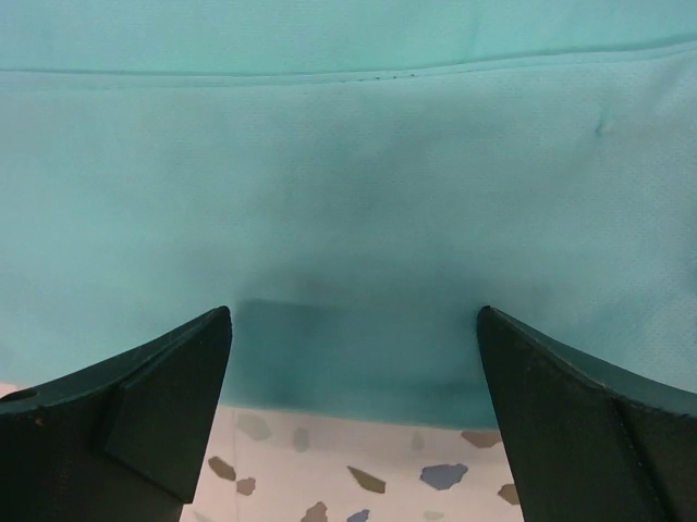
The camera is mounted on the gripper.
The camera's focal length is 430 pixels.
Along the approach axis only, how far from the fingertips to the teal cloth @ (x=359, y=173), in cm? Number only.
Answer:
3
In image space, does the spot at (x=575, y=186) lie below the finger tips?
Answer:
no
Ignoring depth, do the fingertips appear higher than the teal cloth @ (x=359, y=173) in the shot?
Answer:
no
